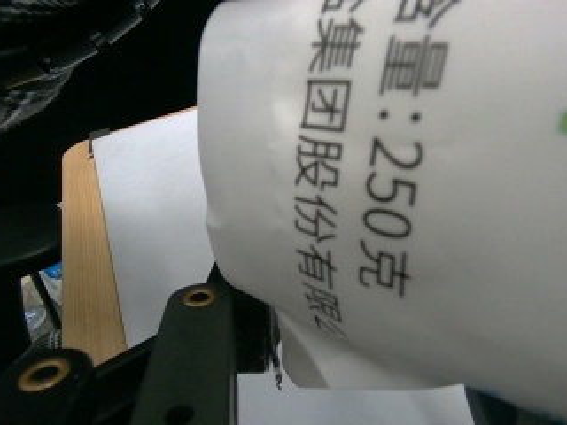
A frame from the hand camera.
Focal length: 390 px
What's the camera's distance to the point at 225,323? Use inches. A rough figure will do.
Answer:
3 inches, roughly.
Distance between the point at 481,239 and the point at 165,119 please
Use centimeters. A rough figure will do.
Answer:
37 centimeters or so.
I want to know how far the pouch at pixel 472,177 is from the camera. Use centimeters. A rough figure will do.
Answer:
About 5 centimeters from the camera.
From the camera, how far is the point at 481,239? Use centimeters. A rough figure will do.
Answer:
It's 5 centimeters away.
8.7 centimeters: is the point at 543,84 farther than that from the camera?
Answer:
no
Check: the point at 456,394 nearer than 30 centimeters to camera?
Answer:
yes
